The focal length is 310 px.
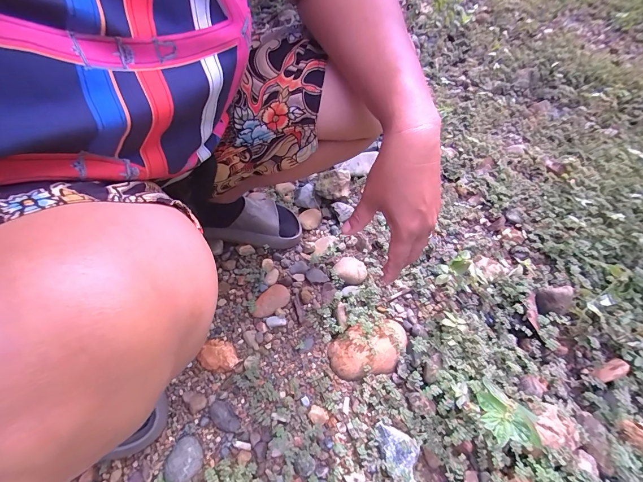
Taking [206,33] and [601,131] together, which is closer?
[206,33]

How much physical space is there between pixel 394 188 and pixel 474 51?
115.8 cm

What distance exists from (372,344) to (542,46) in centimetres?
120.4

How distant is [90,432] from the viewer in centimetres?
13.1

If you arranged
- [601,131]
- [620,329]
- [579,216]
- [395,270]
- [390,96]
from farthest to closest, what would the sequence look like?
1. [601,131]
2. [579,216]
3. [620,329]
4. [395,270]
5. [390,96]

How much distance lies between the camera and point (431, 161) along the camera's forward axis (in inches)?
10.70

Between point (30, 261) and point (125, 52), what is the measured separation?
13.1 cm

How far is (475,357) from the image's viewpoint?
484mm

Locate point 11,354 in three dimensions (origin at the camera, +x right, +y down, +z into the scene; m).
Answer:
(-0.105, 0.038, 0.107)

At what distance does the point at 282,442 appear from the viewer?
1.395 ft

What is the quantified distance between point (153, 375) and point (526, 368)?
1.714ft

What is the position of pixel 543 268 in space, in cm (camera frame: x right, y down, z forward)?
(41.4, 5.1, 58.7)

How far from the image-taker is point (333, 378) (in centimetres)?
48.6

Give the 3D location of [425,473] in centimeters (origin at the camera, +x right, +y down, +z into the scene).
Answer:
(13.9, 31.2, 42.2)

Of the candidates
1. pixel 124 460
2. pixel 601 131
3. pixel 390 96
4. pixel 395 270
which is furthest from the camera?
pixel 601 131

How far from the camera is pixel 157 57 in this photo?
0.195 meters

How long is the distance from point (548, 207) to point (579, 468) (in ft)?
1.536

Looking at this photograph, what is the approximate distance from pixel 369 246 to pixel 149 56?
1.657 ft

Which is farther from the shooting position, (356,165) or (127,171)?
(356,165)

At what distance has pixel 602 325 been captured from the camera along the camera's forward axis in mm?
509

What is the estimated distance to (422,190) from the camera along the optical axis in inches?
10.89

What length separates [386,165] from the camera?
0.908 ft
